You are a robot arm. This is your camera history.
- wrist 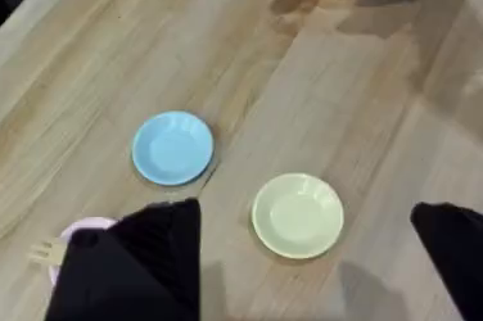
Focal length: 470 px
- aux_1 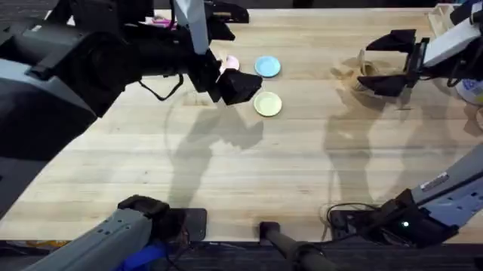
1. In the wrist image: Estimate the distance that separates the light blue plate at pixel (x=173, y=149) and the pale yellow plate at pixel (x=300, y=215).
The distance from the light blue plate at pixel (x=173, y=149) to the pale yellow plate at pixel (x=300, y=215) is 138 millimetres.
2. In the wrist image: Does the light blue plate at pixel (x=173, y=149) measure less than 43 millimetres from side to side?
nope
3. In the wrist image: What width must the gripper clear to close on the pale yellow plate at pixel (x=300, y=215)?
Edge to edge, the pale yellow plate at pixel (x=300, y=215) spans 81 millimetres.
